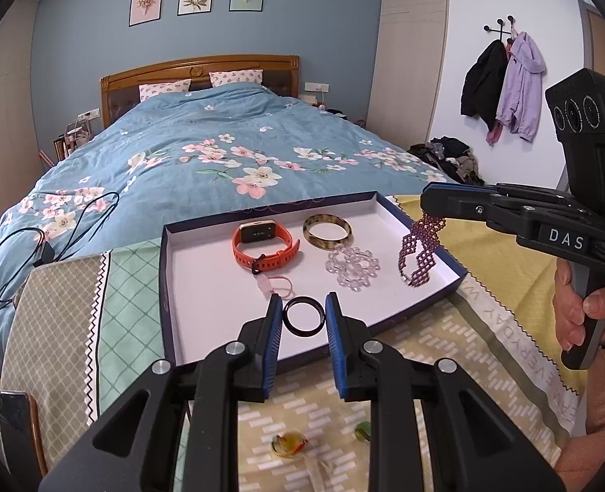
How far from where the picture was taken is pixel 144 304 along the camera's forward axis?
20.2 cm

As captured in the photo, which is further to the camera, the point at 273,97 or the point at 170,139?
the point at 273,97

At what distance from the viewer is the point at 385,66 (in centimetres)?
189.8

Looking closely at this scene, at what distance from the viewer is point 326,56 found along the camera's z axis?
6.106 feet

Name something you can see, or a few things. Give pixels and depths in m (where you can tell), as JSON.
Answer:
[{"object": "purple beaded bracelet", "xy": [420, 252]}, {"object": "orange watch", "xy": [265, 246], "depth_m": 0.283}, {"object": "tray", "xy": [167, 300], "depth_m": 0.186}, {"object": "black ring", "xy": [304, 316]}]

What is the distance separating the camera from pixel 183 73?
4.857 feet

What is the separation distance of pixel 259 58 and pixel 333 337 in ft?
7.47

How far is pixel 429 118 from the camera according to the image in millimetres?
1666

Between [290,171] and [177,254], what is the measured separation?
427mm

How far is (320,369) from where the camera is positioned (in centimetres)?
17.8

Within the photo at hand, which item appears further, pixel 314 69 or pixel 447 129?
pixel 314 69

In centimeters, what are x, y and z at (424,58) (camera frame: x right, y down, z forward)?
(104.1, -157.8, 145.9)

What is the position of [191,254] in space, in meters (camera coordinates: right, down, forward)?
(-0.125, 0.010, 0.259)

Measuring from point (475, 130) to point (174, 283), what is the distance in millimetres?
1941

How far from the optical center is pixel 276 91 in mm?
1835

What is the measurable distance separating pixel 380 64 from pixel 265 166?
2317mm

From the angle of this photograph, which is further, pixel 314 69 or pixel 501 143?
pixel 314 69

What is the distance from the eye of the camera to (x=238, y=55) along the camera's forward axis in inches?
61.86
